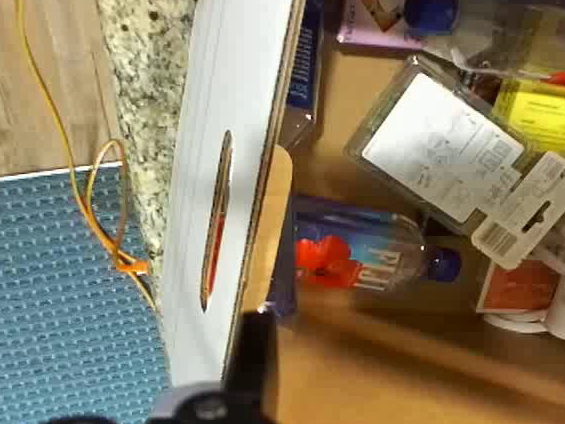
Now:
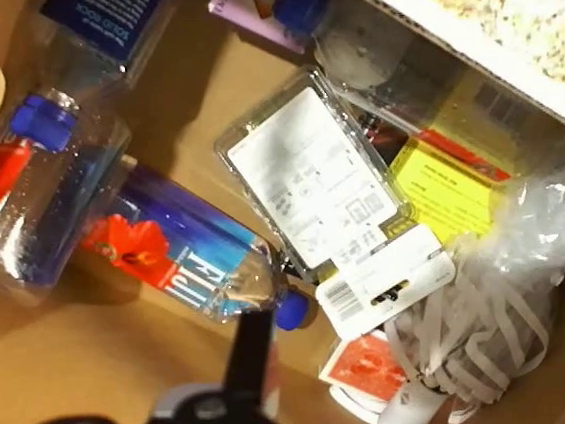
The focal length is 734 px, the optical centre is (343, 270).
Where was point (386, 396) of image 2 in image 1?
[537, 305]
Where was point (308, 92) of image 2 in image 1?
[420, 78]
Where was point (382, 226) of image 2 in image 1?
[514, 165]
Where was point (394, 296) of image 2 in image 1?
[540, 218]
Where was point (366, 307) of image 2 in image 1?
[519, 236]
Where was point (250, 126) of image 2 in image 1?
[374, 124]
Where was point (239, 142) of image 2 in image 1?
[369, 141]
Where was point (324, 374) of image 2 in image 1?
[479, 307]
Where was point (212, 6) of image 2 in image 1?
[342, 37]
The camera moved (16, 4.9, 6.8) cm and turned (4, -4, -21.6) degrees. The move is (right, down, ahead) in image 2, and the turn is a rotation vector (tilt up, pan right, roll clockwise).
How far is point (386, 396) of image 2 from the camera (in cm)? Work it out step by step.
In image 1: (537, 305)
Lens distortion: small
Without the rotation = (537, 305) rotated by (-4, 4, 21.6) degrees = (557, 438)
Disparity in x = 557 - 386 = 171 px
Pixels from centre = 557 - 343 = 214 px
Depth = (focal length × move right - pixels from centre × move ahead) / disparity = (734 × 16 - 214 × 6.8) / 171 = (11744 - 1455.2) / 171 = 10288.8 / 171 = 60.2 cm
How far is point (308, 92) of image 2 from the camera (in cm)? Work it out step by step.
In image 1: (420, 78)
Lens distortion: small
Without the rotation = (420, 78) rotated by (-4, 4, 21.6) degrees = (526, 180)
Disparity in x = 526 - 308 = 218 px
Pixels from centre = 526 - 343 = 183 px
Depth = (focal length × move right - pixels from centre × move ahead) / disparity = (734 × 16 - 183 × 6.8) / 218 = (11744 - 1244.4) / 218 = 10499.6 / 218 = 48.2 cm
